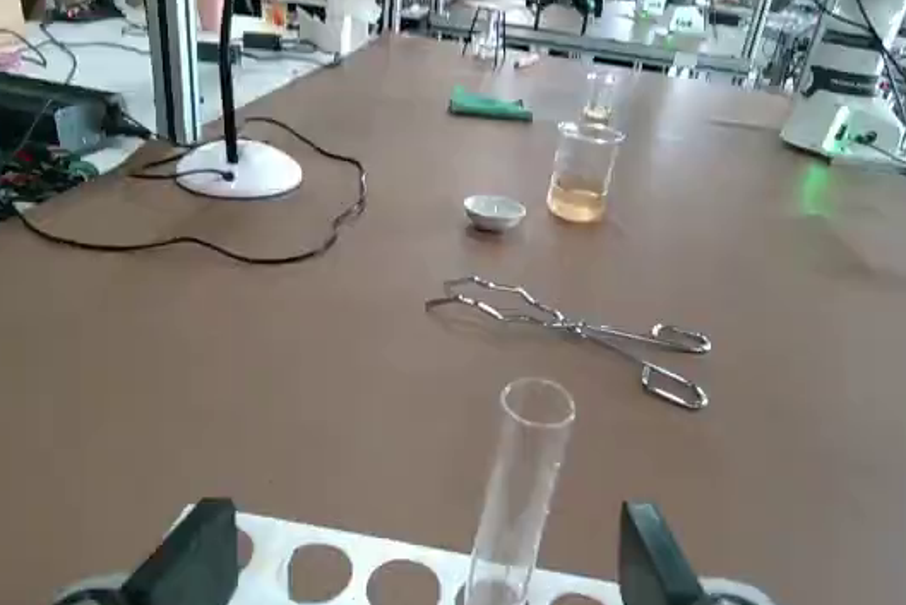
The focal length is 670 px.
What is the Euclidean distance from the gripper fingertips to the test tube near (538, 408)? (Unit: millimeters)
From the fingertips, the distance to the test tube near (538, 408) comes to 36 mm.
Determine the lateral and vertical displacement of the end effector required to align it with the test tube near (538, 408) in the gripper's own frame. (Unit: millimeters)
Aligning the claw with the test tube near (538, 408) in the gripper's frame takes 26 mm right and 20 mm up.
